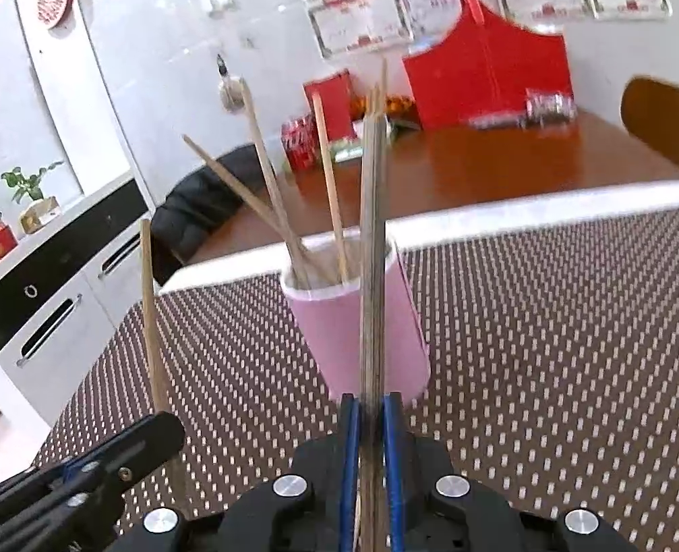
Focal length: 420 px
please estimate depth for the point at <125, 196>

141.0 centimeters

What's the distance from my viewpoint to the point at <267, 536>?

6.2 centimeters

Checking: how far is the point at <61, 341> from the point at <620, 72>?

186.6 centimeters

